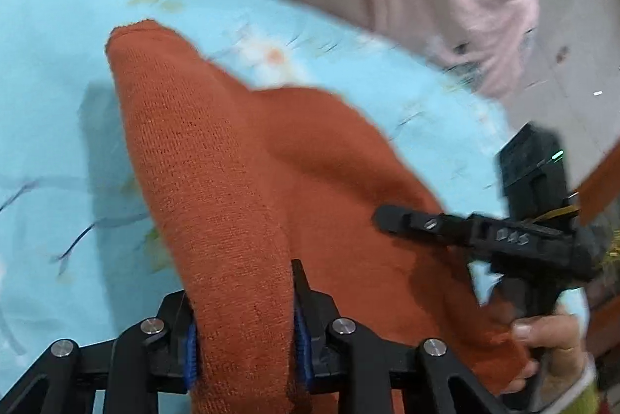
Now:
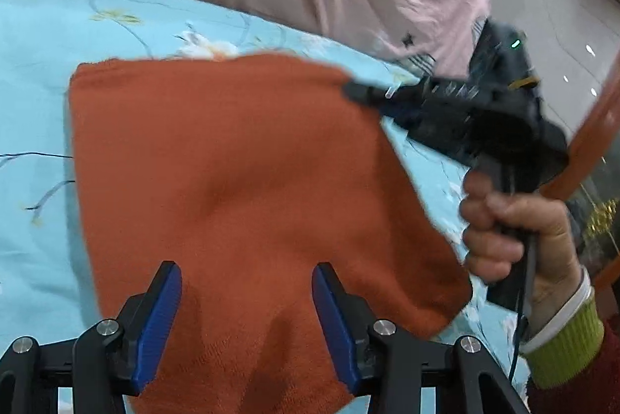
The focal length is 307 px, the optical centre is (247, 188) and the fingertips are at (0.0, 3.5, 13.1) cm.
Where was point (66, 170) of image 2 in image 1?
[94, 207]
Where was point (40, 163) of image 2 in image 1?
[62, 199]
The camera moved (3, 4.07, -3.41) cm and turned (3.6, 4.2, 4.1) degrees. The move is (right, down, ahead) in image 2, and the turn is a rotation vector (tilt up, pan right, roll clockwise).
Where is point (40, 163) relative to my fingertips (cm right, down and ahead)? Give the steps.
Match in image 1: (62, 199)
Lens distortion: too large to triangulate
Depth: about 18.3 cm
Right of the camera: about -14.8 cm
Down from the camera: about -1.8 cm
Offset = (right, down, depth) - fingertips = (-14.8, -1.8, 18.3) - (0.0, 3.5, 13.1) = (-14.8, -5.3, 5.2) cm
Between the fingers? no
